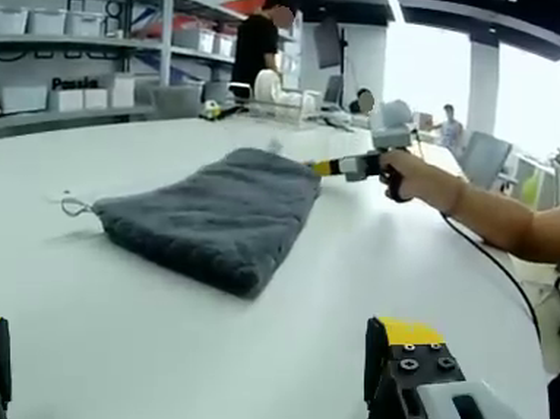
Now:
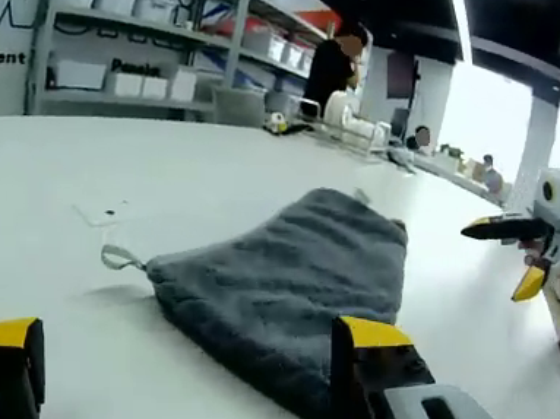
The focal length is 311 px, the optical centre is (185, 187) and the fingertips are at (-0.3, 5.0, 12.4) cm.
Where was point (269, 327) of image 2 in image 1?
[180, 229]
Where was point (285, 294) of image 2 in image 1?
[195, 211]
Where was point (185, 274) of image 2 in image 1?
[120, 208]
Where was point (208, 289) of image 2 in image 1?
[135, 214]
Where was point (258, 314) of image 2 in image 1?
[173, 224]
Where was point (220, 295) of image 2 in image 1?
[144, 216]
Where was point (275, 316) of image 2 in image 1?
[185, 223]
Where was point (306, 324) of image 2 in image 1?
[210, 225]
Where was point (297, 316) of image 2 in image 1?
[202, 221]
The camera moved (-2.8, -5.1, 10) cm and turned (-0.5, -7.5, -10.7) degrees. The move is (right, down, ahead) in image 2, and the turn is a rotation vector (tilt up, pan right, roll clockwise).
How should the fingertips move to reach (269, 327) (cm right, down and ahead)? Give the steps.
In image 1: (180, 229)
Lens distortion: too large to triangulate
Depth by eye ≈ 17.8 cm
Right of the camera ≈ 5.4 cm
Down from the camera ≈ 9.0 cm
Offset = (right, down, depth) - fingertips = (5.4, 9.0, 17.8) - (-0.3, 5.0, 12.4) = (5.7, 4.0, 5.4) cm
Between the fingers? no
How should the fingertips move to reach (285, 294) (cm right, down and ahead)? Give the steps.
In image 1: (195, 211)
Lens distortion: too large to triangulate
Depth by eye ≈ 21.4 cm
Right of the camera ≈ 7.5 cm
Down from the camera ≈ 8.0 cm
Offset = (right, down, depth) - fingertips = (7.5, 8.0, 21.4) - (-0.3, 5.0, 12.4) = (7.8, 3.0, 9.0) cm
Between the fingers? no
